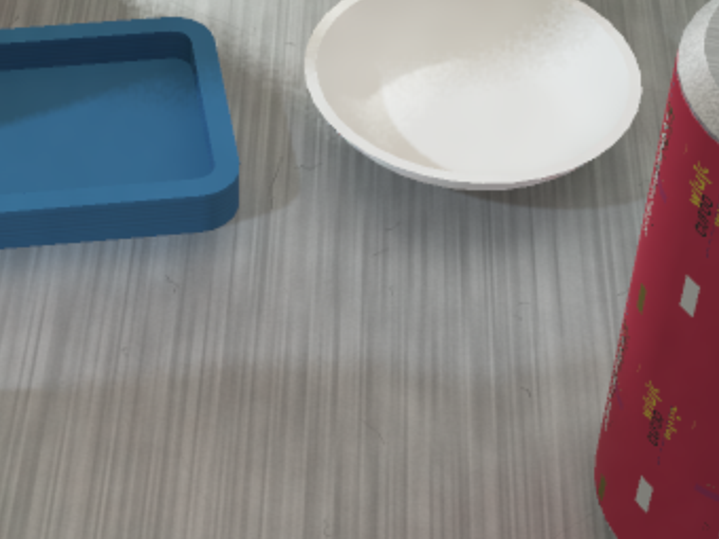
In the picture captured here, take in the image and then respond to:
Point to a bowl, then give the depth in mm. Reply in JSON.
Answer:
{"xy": [472, 79], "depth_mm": 538}

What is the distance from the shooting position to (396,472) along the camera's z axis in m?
0.447

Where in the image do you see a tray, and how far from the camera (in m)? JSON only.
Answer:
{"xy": [11, 140], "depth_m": 0.512}

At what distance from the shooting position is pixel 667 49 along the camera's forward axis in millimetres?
557

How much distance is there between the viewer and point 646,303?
0.393 m

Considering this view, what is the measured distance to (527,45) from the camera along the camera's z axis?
54.4 cm

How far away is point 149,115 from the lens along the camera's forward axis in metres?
0.522

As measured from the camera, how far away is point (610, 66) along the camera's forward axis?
52.8 centimetres

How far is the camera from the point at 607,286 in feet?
1.612
